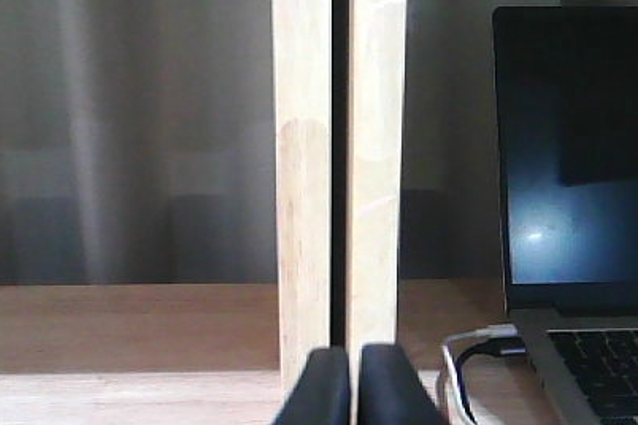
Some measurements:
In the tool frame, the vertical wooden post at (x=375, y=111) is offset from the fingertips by 10 mm to the right, 6 mm up and 150 mm forward.
